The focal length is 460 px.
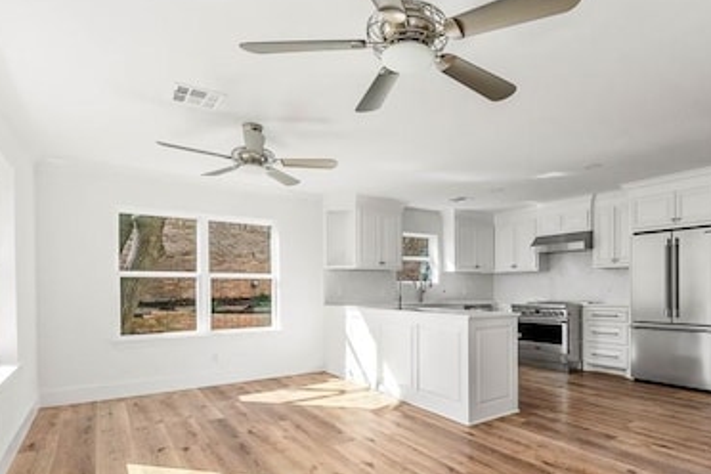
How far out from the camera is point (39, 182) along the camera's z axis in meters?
5.05

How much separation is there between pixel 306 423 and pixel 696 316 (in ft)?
13.9

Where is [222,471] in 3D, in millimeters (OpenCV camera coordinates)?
(-836, 1532, 2979)

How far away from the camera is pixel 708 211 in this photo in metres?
4.56

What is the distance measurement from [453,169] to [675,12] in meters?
2.91

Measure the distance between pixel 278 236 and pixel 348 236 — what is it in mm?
924

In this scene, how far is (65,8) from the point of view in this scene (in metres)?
2.37

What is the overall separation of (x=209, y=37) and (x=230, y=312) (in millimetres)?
3964

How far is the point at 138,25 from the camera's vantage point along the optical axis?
2.47 m

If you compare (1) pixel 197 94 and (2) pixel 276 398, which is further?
(2) pixel 276 398

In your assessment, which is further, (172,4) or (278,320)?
(278,320)

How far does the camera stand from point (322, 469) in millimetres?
2899

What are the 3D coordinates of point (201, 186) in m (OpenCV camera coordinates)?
(-1.72, -0.53, 5.78)

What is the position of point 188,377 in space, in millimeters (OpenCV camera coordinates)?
(-1864, 1653, 5455)

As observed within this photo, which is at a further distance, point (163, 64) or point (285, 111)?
point (285, 111)

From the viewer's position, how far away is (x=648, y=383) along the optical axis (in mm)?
4916

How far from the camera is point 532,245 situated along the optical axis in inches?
267

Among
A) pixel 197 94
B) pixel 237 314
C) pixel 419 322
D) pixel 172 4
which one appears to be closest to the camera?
pixel 172 4

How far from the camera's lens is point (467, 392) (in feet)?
12.1

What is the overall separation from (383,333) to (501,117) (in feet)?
8.50

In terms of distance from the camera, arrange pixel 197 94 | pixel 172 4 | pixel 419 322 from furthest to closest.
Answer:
pixel 419 322
pixel 197 94
pixel 172 4

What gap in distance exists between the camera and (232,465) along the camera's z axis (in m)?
3.07

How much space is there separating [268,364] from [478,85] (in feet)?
15.4
